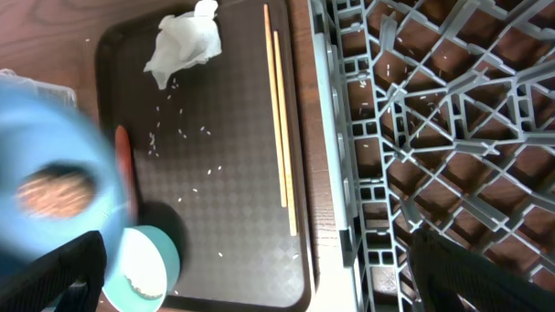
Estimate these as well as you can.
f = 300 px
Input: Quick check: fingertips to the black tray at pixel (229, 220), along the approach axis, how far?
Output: Still 9.2 in.
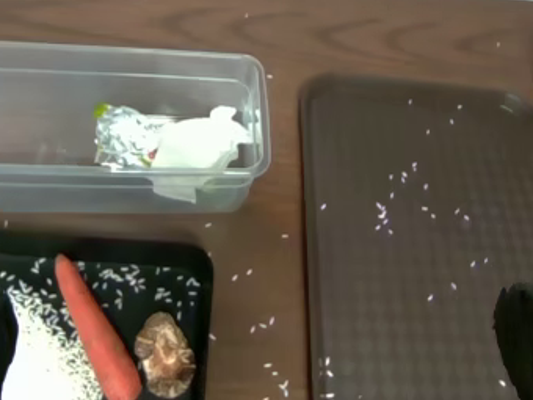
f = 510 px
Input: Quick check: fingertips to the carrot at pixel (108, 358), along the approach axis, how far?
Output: Still 8.2 in.
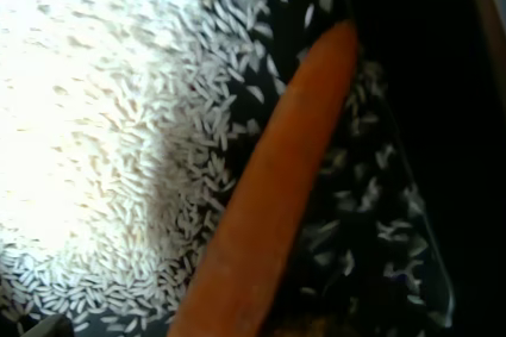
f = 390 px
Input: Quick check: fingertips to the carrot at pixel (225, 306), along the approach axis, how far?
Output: Still 1.1 in.
